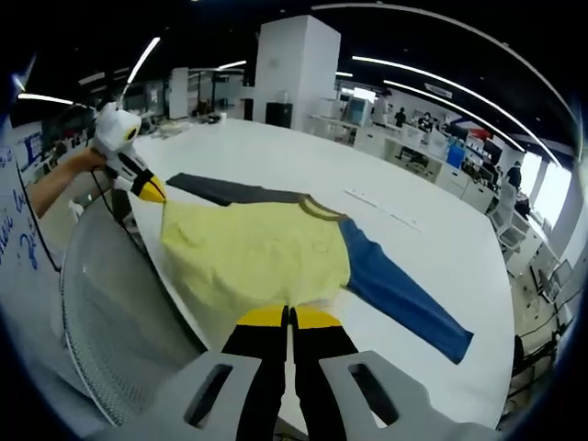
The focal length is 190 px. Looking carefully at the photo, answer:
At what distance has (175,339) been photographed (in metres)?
0.21

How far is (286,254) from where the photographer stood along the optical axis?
372 mm

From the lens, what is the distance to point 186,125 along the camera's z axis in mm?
1248

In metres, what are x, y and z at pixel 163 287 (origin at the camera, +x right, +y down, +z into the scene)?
(-0.231, 0.120, 0.287)

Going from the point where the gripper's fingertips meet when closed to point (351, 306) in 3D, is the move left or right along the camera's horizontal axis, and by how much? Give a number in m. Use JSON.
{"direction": "right", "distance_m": 0.092}

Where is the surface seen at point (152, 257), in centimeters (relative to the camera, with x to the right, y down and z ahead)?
(-28.2, 7.4, 32.2)

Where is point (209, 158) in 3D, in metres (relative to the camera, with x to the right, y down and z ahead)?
(-0.348, -0.273, 0.761)

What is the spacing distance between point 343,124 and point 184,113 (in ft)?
18.83

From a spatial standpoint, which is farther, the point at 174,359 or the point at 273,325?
the point at 174,359

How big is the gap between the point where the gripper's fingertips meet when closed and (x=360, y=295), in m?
0.23

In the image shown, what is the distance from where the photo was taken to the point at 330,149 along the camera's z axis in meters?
1.03

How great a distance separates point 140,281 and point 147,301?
51 mm

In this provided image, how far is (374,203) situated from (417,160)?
462.2cm

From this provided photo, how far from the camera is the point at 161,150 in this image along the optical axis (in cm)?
86.7

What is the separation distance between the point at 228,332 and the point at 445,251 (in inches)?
22.58

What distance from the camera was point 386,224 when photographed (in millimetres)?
499

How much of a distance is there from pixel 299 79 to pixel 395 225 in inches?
112.17

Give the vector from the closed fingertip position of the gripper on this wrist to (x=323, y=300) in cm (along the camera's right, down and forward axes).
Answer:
(4.4, 7.7, 17.4)

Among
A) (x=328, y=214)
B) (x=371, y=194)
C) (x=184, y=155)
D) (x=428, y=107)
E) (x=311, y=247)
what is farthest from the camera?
(x=428, y=107)

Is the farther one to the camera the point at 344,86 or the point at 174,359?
the point at 344,86

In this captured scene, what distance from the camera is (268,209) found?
49.3cm

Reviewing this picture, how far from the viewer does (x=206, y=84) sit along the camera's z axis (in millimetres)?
4976

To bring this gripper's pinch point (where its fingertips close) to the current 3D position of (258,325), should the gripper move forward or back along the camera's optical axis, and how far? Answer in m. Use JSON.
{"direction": "back", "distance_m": 0.043}

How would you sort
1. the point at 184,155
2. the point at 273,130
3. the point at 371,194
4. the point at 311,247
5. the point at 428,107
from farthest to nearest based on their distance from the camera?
the point at 428,107, the point at 273,130, the point at 184,155, the point at 371,194, the point at 311,247

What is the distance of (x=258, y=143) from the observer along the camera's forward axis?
0.97 meters

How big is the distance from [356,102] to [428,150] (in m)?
1.09

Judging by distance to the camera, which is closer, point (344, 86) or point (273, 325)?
point (273, 325)
